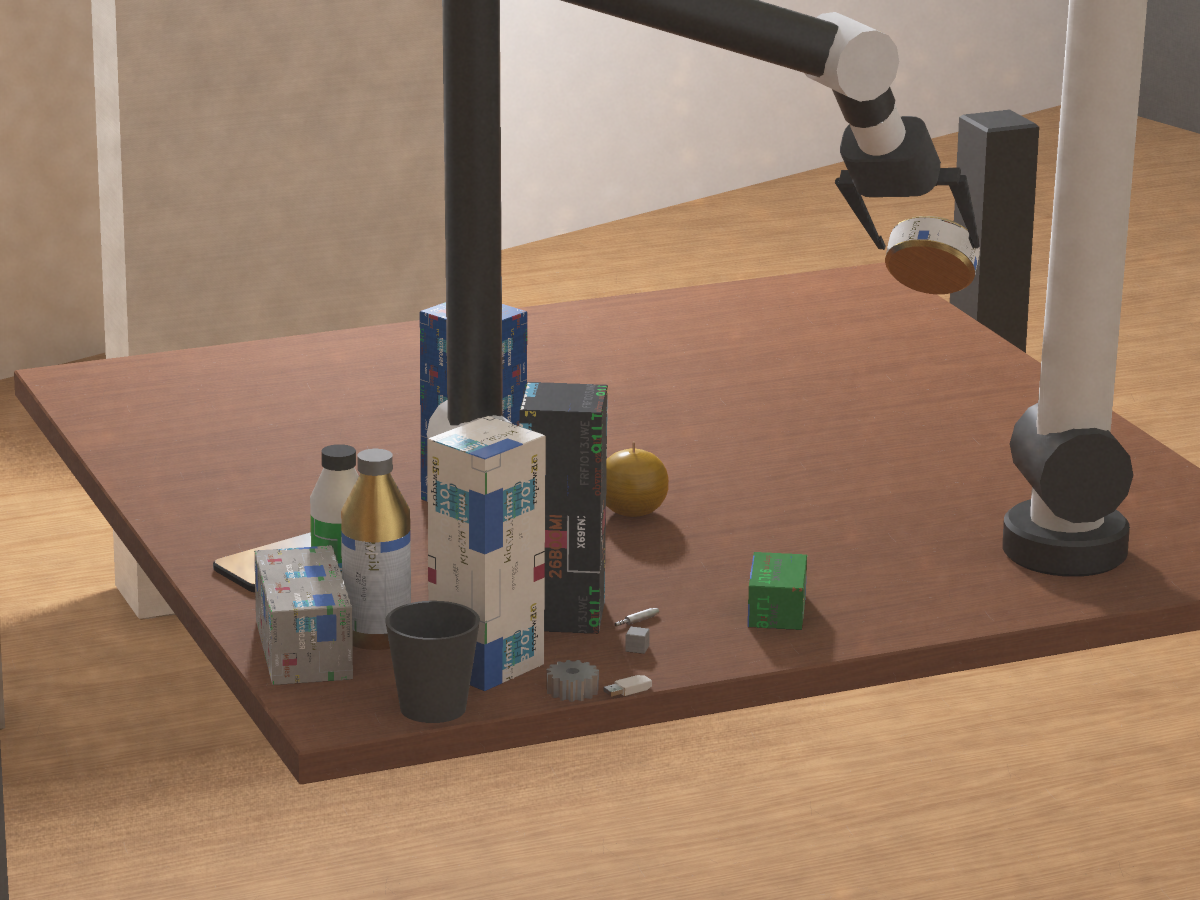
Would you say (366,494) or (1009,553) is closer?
(366,494)

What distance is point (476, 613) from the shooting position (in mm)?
2941

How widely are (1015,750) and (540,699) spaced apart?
5.063 ft

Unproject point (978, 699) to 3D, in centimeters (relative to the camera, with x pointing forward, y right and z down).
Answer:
(453.9, 48.3, 31.9)

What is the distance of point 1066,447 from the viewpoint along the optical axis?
10.457 feet

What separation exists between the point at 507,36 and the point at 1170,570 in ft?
9.899

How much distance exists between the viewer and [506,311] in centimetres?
331.3

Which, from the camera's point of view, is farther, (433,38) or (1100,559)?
(433,38)

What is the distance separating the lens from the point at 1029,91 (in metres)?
7.023

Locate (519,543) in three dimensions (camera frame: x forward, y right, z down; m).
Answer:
(2.973, -0.067, 0.078)

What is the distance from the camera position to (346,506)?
9.966ft

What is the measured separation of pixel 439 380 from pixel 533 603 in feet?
1.241

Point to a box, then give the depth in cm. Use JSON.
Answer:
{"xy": [777, 591], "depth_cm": 310.2}

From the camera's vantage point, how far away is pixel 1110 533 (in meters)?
3.235

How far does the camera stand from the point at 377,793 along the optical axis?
4274 millimetres

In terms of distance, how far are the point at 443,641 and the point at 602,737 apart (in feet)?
5.077

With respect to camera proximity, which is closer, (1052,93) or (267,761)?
(267,761)

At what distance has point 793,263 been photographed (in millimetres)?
6154
